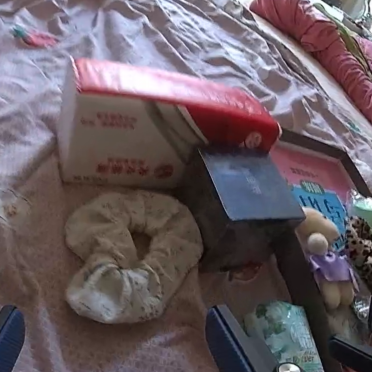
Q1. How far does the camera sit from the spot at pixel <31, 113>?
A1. Roughly 25.5 centimeters

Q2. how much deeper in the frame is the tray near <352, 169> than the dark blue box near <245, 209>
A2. Roughly 22.1 centimeters

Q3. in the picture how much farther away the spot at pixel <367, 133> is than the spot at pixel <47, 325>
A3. Roughly 58.5 centimeters

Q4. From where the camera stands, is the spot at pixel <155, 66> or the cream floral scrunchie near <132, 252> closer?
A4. The cream floral scrunchie near <132, 252>

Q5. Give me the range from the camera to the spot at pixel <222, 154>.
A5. Roughly 23.7 centimeters

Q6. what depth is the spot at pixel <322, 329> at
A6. Roughly 20.7 centimeters

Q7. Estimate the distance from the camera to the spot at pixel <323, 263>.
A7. Roughly 22.4 centimeters

